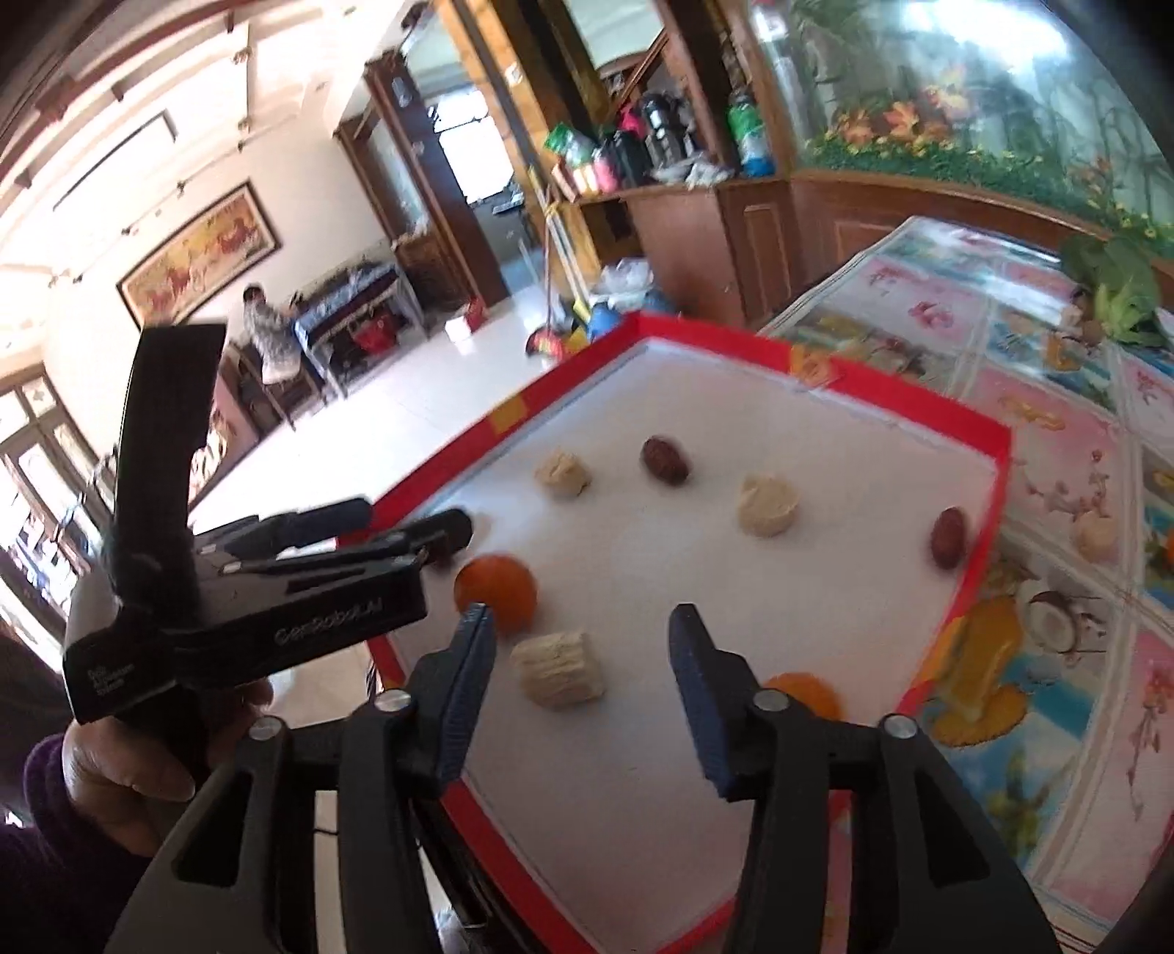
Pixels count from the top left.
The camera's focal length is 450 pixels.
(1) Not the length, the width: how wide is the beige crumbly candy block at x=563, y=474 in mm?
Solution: 23
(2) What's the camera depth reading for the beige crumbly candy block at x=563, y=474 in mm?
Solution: 213
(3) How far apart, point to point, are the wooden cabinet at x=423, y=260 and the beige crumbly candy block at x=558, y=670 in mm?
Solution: 4157
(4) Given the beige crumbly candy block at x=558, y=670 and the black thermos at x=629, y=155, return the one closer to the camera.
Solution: beige crumbly candy block
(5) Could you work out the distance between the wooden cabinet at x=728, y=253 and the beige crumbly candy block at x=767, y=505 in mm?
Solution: 1349
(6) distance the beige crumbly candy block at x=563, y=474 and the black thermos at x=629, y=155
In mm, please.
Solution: 1538
